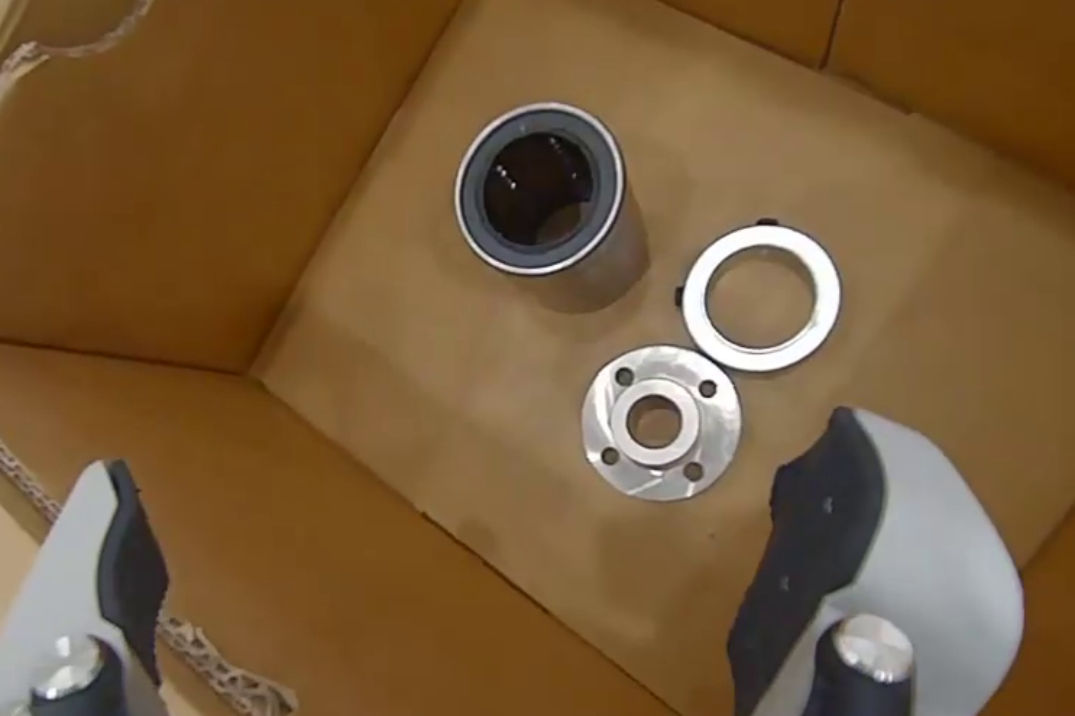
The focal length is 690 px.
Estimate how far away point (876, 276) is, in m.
0.23
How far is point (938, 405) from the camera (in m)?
0.22
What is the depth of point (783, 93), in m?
0.24
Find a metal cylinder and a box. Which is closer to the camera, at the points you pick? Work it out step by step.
Metal cylinder: pixel (544, 209), depth ≈ 24.1 cm
Box: pixel (128, 44), depth ≈ 18.8 cm
Compare the depths: 18.8 < 24.1
Closer: box
